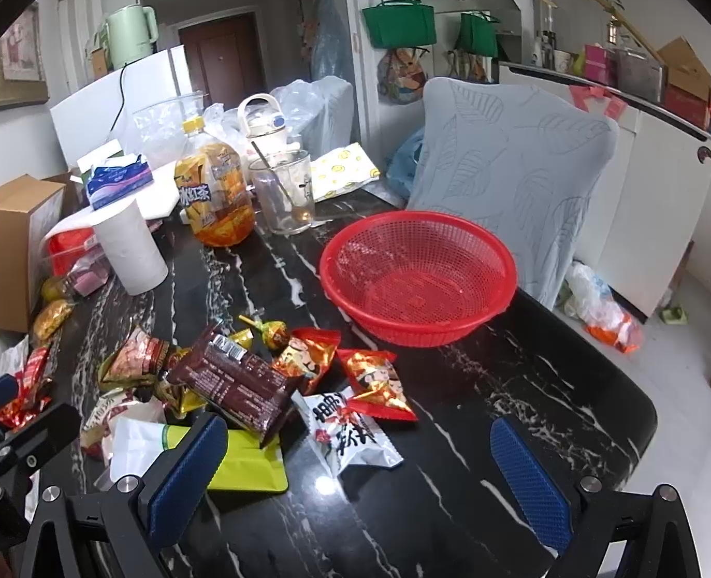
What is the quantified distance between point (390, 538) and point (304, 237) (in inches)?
14.91

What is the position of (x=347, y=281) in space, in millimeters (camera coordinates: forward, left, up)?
(309, 8, 7)

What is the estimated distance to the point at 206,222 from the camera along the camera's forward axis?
42.1cm

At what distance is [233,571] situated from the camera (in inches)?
5.47

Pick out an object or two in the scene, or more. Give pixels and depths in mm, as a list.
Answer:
- red basket (418, 325): 217 mm
- tabletop (469, 486): 176 mm
- snacks (242, 383): 210 mm

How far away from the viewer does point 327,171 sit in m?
0.523

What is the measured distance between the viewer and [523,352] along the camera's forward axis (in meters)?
0.257

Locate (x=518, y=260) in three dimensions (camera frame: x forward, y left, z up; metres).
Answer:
(0.536, -0.300, 0.058)

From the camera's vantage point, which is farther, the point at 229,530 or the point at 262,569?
the point at 229,530

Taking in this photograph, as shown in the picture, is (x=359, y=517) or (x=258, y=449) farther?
(x=258, y=449)

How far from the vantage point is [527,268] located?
1.714 ft

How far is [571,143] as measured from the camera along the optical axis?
41.3cm

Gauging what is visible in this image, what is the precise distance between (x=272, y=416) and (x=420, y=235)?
0.248 m

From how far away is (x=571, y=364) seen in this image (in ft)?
0.784

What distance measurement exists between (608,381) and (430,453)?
186 mm

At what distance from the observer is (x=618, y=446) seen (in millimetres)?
169

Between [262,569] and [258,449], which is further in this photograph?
[258,449]

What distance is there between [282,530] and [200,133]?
0.460 meters
